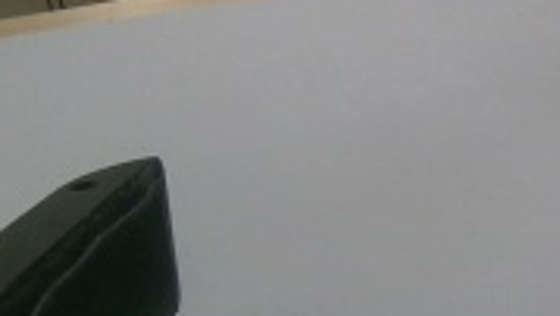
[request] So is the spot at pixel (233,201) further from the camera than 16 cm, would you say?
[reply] Yes
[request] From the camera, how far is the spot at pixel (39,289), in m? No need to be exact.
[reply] 0.07 m
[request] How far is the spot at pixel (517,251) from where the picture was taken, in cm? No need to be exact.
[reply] 25 cm
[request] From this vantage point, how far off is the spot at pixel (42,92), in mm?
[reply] 379 mm
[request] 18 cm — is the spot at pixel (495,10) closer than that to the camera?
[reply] No
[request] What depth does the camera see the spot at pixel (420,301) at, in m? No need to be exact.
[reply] 0.23 m
